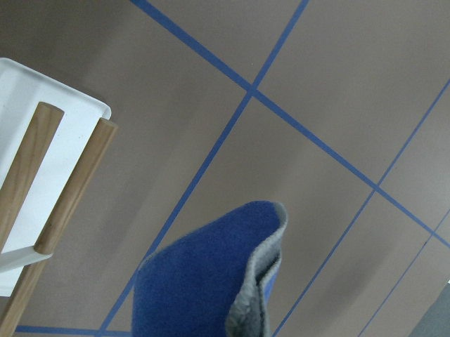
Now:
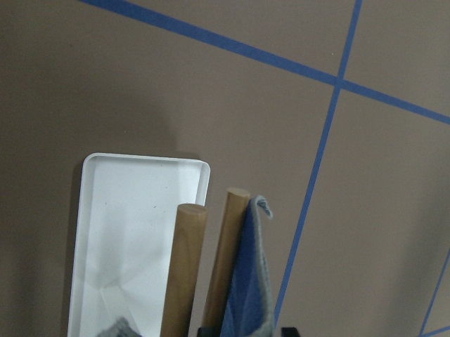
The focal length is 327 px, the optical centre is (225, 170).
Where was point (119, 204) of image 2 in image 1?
[15, 111]
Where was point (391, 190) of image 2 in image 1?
[275, 201]
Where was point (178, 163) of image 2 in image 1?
[83, 97]
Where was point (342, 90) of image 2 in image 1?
[252, 98]
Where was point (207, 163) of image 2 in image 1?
[109, 108]
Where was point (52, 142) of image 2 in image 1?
out of view
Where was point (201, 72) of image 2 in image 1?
[129, 30]
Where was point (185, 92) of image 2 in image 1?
[109, 40]
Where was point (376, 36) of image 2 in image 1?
[295, 66]
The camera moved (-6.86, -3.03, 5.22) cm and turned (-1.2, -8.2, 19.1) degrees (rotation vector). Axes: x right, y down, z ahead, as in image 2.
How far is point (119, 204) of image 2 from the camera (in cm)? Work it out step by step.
Same point in image 1: (15, 111)
Lens distortion: small
With the camera's turn undone = (15, 111) rotated by (1.2, 8.2, -19.1) degrees = (67, 168)
Disparity in x = 67 - 119 = -52 px
Pixels from centre = 67 - 225 = -158 px
Depth = (focal length * move right - pixels from centre * move ahead) / disparity = (327 * (-6.86) - (-158) * 5.22) / (-52) = (-2243.22 - (-824.76)) / (-52) = -1418.46 / (-52) = 27.3 cm
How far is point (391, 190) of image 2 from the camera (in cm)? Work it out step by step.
Same point in image 1: (275, 201)
Lens distortion: small
With the camera's turn undone = (275, 201) rotated by (1.2, 8.2, -19.1) degrees = (330, 169)
Disparity in x = 330 - 391 = -61 px
Pixels from centre = 330 - 225 = 105 px
Depth = (focal length * move right - pixels from centre * move ahead) / disparity = (327 * (-6.86) - 105 * 5.22) / (-61) = (-2243.22 - 548.1) / (-61) = -2791.32 / (-61) = 45.8 cm
